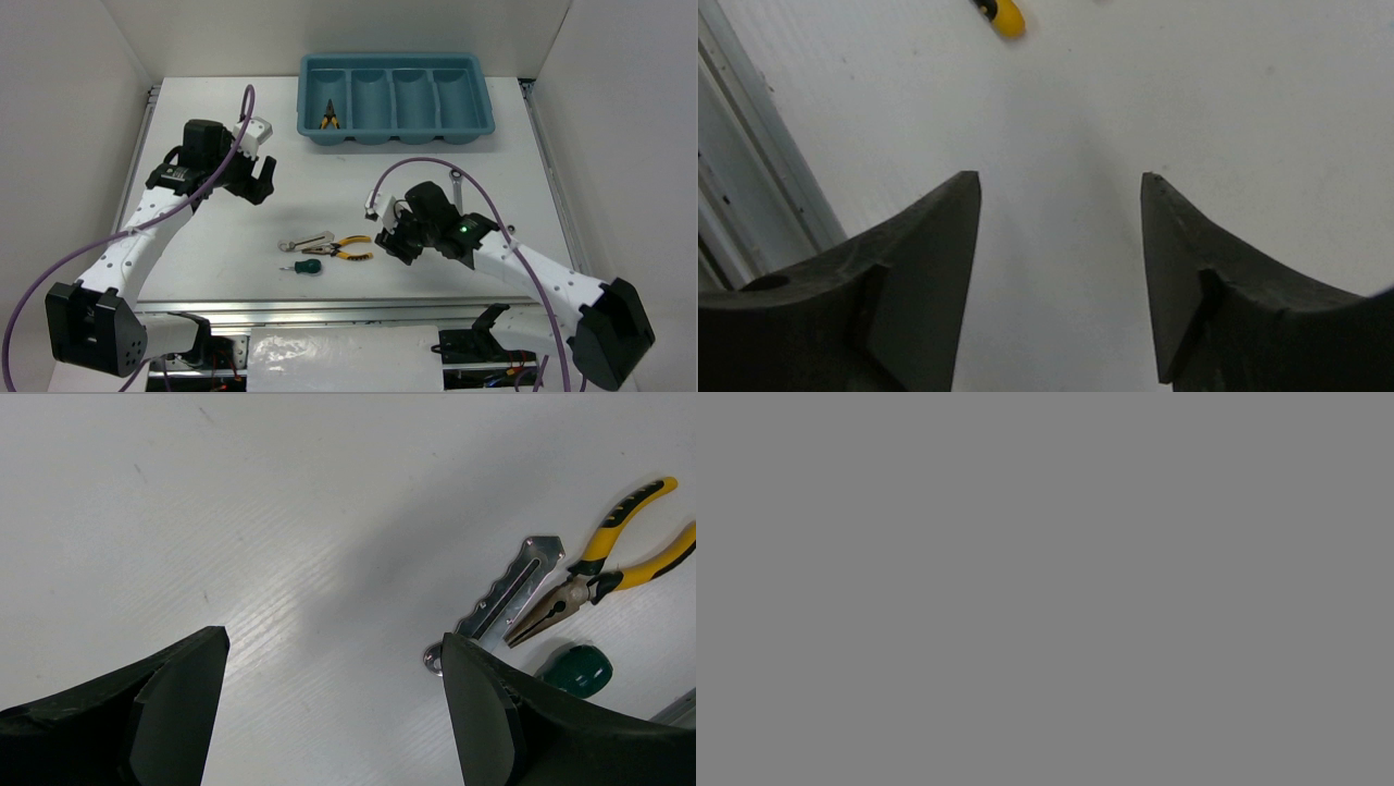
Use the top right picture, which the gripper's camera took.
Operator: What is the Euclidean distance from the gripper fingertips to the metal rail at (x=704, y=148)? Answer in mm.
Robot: 163
